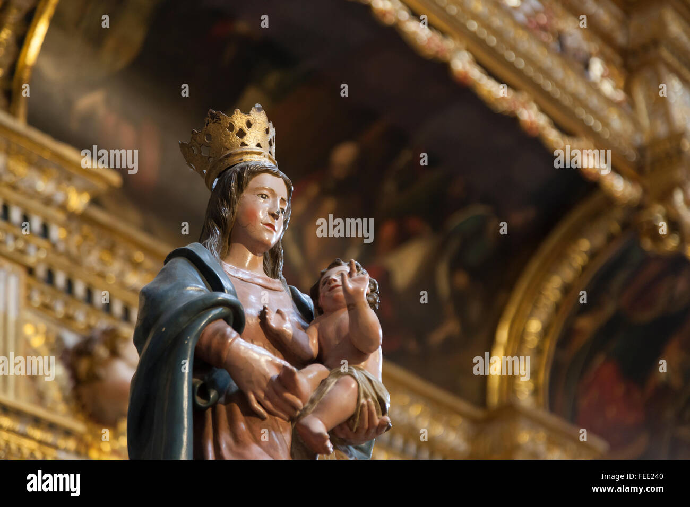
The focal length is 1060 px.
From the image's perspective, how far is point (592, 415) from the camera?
12.5 metres

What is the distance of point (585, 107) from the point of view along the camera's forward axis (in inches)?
387

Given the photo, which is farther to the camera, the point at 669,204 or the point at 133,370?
the point at 669,204

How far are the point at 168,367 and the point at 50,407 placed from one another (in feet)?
14.7

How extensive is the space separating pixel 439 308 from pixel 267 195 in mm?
7942

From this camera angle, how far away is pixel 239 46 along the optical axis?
27.7 feet

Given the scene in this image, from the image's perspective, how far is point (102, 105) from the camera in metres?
8.00

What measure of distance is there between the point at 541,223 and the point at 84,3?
218 inches

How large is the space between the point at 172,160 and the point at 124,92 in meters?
0.71

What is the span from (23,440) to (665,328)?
8.81 metres

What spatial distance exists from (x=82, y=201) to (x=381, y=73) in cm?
298

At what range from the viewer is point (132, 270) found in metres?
8.04

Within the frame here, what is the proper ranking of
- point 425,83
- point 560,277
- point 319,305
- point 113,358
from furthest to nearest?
point 560,277
point 425,83
point 113,358
point 319,305

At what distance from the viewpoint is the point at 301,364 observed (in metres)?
3.06

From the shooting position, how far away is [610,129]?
394 inches

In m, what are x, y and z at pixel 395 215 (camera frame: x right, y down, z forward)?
(0.49, -0.37, 10.29)

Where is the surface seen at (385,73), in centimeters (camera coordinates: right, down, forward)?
(35, -155, 916)

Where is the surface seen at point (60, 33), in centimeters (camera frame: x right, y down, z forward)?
(-200, -155, 743)

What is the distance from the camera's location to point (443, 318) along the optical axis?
11109 millimetres

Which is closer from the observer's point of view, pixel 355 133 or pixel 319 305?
pixel 319 305

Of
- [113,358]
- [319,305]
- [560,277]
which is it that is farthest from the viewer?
[560,277]

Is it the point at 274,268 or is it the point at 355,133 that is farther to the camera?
the point at 355,133

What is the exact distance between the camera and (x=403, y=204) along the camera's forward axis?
10.3 metres
